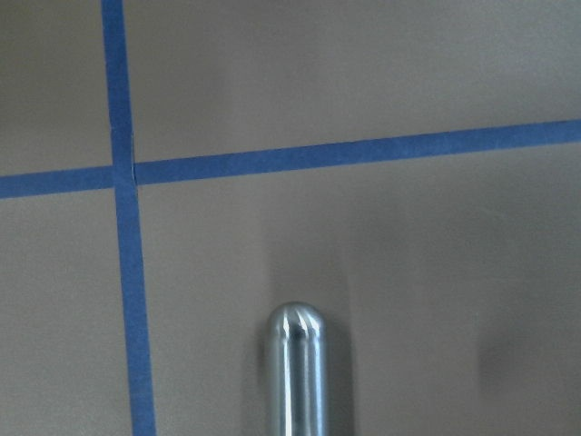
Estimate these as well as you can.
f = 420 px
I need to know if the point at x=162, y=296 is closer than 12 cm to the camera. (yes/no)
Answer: No.
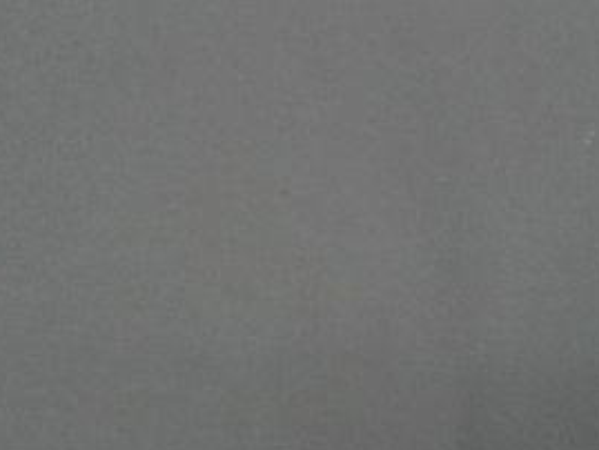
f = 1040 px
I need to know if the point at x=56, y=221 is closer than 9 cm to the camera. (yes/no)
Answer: No.
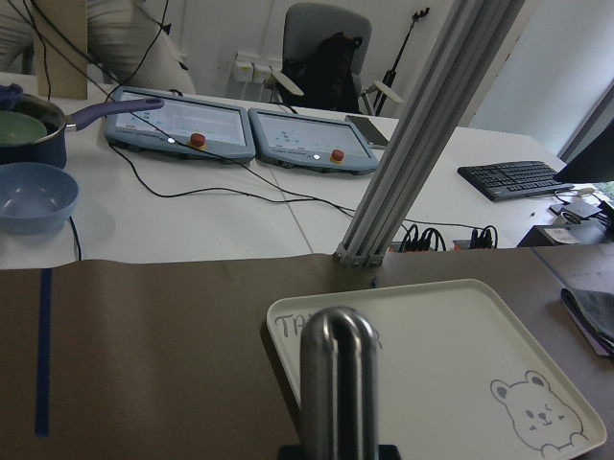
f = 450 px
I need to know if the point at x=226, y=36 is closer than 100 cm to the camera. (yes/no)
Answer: No.
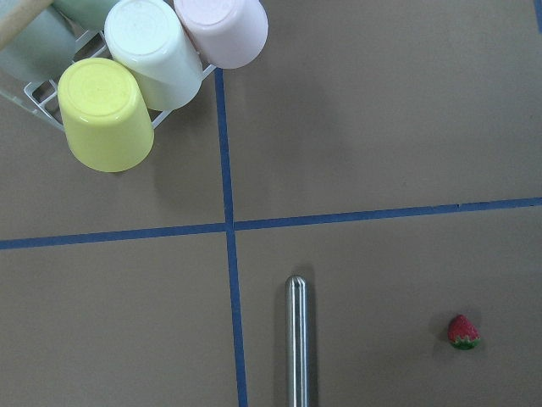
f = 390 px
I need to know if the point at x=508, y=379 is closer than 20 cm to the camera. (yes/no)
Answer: No.
